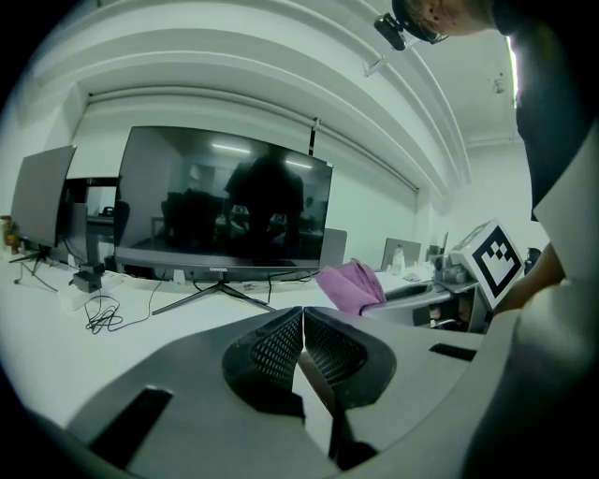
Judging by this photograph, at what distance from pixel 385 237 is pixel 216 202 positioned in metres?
1.497

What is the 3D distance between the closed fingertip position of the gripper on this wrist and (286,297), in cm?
38.3

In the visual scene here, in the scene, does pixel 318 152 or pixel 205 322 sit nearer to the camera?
pixel 205 322

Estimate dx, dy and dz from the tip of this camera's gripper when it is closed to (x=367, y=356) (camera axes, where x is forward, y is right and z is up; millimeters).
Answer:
(-66, 19, 6)

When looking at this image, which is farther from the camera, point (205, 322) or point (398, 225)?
point (398, 225)

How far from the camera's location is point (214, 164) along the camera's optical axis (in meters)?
0.285

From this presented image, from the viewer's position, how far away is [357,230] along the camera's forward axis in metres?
1.143

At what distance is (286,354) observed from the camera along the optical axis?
2.89 inches

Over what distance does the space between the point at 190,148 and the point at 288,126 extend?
0.758 m

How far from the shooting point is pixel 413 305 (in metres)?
0.110

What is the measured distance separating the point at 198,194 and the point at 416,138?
179.1 cm

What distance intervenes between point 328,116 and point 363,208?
2.520 feet

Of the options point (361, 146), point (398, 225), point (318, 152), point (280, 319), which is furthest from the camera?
point (398, 225)

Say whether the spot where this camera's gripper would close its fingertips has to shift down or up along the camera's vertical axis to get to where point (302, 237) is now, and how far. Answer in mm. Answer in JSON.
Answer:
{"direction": "up", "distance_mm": 60}

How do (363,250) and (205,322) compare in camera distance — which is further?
(363,250)

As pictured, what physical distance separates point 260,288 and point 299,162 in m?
0.440

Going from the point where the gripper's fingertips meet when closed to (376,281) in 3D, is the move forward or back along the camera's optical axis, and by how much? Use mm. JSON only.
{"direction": "forward", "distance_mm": 60}

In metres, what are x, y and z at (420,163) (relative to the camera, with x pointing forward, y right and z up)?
(1.245, 1.414, 0.898)

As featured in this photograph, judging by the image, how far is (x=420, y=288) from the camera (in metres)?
0.148

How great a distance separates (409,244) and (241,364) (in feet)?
4.538

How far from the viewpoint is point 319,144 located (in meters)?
0.889

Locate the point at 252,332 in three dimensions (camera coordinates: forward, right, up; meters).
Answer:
(0.063, -0.025, -0.048)

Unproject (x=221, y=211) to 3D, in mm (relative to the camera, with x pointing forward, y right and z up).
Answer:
(314, -193, 67)

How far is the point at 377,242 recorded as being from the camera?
1.291 metres

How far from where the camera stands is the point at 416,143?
1.011 meters

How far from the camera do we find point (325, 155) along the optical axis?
922mm

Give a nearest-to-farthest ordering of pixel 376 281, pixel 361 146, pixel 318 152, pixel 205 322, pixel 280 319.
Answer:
pixel 280 319 → pixel 376 281 → pixel 205 322 → pixel 318 152 → pixel 361 146
